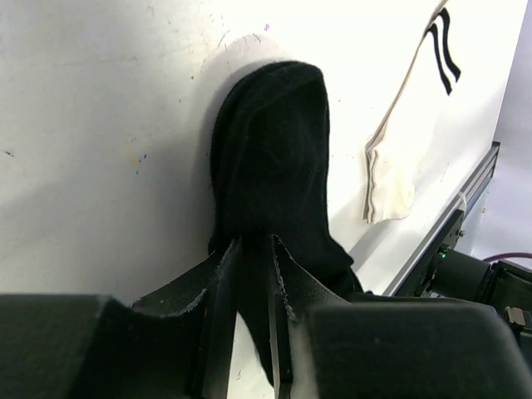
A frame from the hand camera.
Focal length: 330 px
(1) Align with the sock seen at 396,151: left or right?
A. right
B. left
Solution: A
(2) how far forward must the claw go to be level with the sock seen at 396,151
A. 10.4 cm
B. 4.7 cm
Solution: A
